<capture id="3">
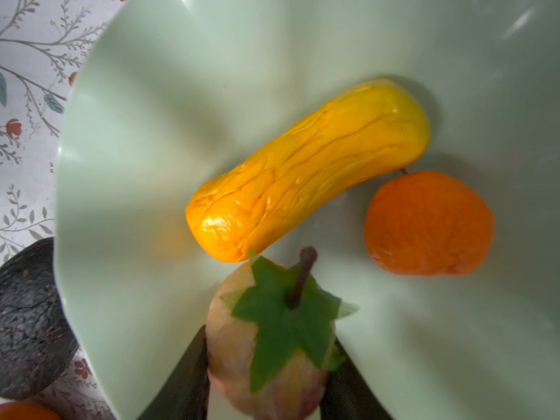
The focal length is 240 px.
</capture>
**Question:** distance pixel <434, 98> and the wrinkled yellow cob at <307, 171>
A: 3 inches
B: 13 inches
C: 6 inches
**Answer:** A

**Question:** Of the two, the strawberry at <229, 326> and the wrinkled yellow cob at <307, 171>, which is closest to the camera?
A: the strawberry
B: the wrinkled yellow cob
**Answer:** A

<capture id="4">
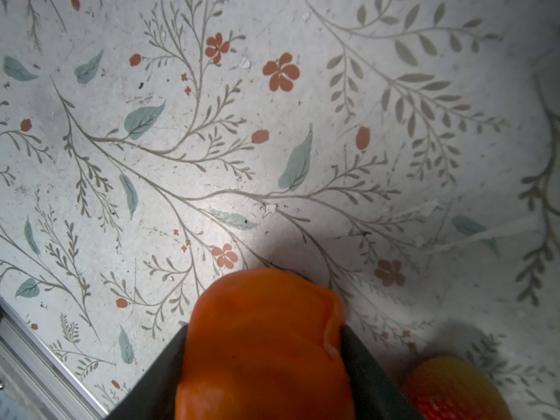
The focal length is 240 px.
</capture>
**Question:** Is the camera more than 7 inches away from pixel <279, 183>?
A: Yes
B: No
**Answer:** B

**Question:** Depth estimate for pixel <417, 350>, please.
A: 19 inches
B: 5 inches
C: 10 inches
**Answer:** B

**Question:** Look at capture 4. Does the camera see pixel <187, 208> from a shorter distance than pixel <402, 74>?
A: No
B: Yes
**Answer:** A

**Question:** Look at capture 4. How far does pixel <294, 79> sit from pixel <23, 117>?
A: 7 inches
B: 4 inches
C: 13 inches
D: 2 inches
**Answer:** A

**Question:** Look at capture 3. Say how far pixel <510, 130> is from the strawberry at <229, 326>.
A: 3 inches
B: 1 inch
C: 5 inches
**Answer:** C

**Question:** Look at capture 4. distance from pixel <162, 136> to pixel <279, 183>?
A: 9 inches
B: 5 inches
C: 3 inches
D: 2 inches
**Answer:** C

